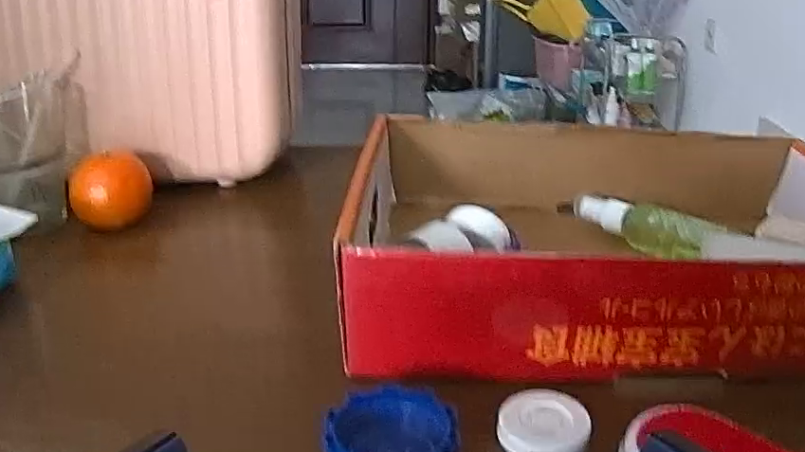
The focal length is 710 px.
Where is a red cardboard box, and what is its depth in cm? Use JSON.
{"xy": [637, 309], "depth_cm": 31.7}
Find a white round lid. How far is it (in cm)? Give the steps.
Location: (541, 429)
Edge pixels: (495, 428), (592, 428)
Apparent span = 592 - 495 = 97 px
Actual span ≈ 4.2 cm
Depth = focal length * actual span / apparent span = 710 * 4.2 / 97 = 30.7 cm
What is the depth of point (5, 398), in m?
0.318
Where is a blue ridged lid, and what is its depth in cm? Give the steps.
Location: (388, 440)
Edge pixels: (320, 442), (459, 442)
Apparent span = 459 - 320 = 139 px
Actual span ≈ 5.5 cm
Depth = focal length * actual span / apparent span = 710 * 5.5 / 139 = 28.1 cm
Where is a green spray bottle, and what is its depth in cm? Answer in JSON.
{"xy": [657, 226], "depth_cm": 45.1}
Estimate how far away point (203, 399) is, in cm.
32.7
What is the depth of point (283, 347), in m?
0.369
